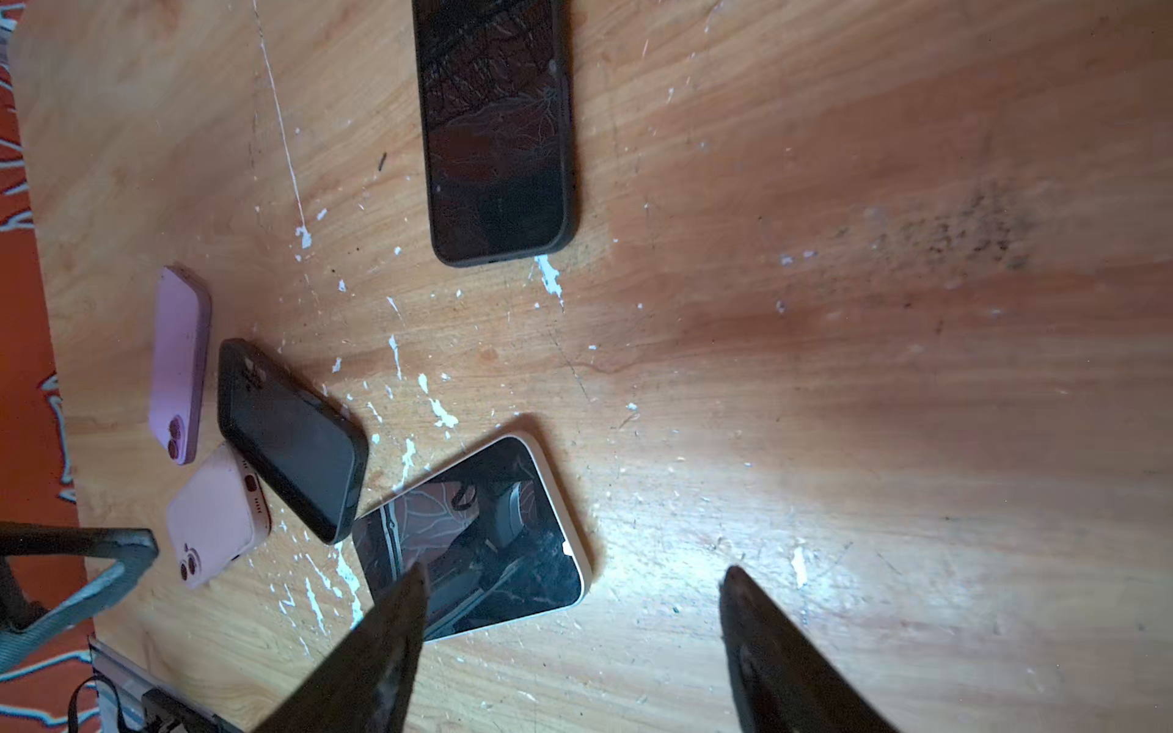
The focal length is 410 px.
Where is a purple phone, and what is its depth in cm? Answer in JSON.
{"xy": [185, 303], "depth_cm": 31.9}
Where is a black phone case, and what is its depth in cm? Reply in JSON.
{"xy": [327, 520], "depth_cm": 25.8}
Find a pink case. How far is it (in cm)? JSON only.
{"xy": [217, 512], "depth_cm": 31.2}
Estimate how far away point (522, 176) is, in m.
0.168
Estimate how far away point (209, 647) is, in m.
0.361
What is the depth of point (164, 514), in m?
0.388
